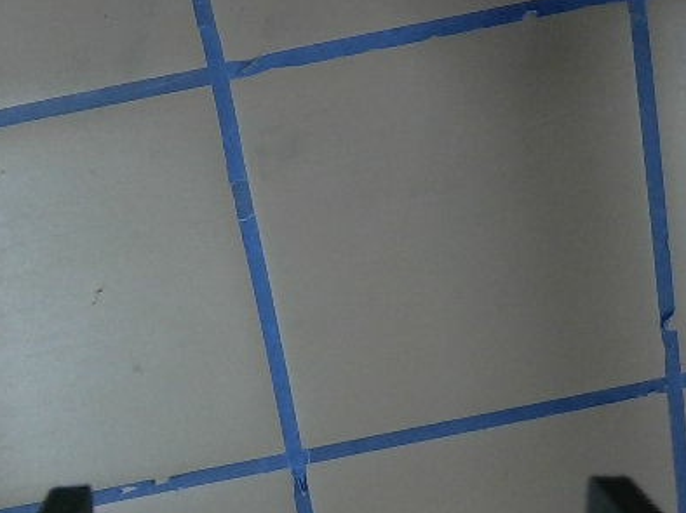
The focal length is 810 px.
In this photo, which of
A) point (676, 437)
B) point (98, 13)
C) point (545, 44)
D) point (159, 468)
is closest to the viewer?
point (98, 13)

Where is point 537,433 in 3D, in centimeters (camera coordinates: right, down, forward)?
(11.9, 10.9, 51.7)

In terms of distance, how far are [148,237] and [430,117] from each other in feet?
0.573

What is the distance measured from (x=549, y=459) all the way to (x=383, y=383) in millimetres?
117

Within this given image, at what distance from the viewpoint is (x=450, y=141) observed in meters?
0.464

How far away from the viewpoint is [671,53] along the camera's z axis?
1.528ft

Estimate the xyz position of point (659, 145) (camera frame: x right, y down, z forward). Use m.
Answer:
(0.181, -0.064, 0.479)

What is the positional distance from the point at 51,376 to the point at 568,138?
332mm

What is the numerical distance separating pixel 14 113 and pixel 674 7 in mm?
371

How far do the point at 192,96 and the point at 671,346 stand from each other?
0.324 metres

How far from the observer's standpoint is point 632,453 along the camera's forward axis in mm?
528

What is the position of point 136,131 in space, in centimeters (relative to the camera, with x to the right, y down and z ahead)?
(-11.5, -7.0, 44.2)

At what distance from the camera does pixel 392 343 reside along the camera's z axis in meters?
0.492

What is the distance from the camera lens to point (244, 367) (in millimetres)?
485

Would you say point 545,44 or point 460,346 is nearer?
point 545,44

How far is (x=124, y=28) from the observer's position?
1.403 feet

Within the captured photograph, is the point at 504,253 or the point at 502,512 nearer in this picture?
the point at 504,253

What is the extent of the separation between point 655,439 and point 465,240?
179 millimetres

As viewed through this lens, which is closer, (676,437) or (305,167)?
(305,167)

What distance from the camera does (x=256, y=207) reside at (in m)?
0.461

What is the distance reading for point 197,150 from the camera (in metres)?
0.449

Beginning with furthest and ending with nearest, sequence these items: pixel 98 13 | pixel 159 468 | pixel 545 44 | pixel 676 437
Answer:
1. pixel 676 437
2. pixel 159 468
3. pixel 545 44
4. pixel 98 13

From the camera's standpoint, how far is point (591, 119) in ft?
1.543
